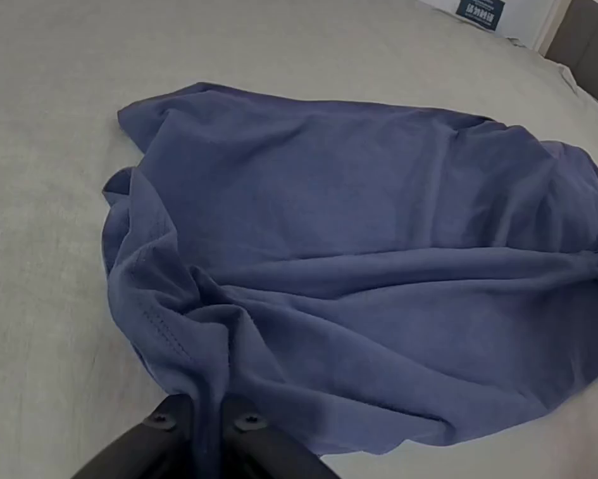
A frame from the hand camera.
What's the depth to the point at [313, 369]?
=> 16.9 centimeters
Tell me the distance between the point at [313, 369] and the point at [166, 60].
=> 33.2 centimeters
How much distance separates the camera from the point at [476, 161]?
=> 33.6 centimeters
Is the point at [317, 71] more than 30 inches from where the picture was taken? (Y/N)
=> N
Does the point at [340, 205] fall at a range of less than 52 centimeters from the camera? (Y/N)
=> Y
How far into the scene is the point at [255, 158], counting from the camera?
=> 25.1 centimeters
